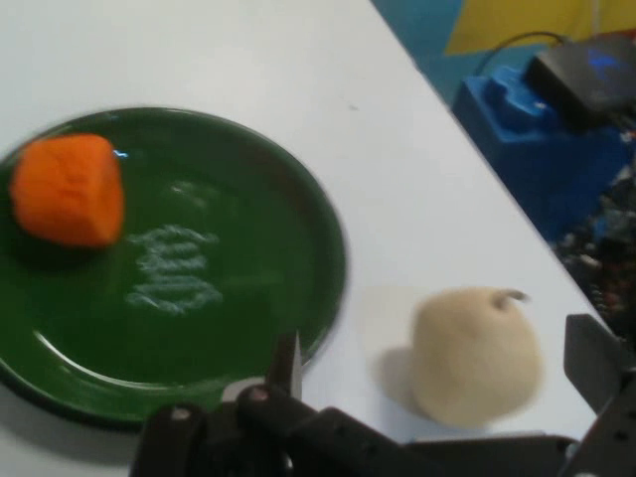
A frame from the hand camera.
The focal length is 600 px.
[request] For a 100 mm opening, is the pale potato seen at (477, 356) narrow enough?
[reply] Yep
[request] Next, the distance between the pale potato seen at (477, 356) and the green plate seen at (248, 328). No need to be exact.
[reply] 5 in
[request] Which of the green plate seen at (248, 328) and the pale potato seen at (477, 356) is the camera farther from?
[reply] The green plate
